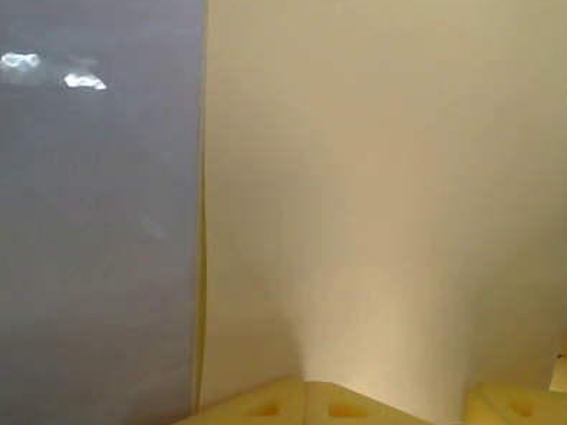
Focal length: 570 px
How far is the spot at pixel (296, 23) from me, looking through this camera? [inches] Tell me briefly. Close to 2.9 inches.
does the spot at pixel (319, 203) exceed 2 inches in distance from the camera Yep.
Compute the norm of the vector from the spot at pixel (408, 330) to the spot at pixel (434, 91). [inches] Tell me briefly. Looks like 1.8 inches.
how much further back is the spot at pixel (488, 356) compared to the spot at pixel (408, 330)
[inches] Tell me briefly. Roughly 0.8 inches.
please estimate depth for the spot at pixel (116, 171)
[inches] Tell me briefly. Maybe 2.5 inches.
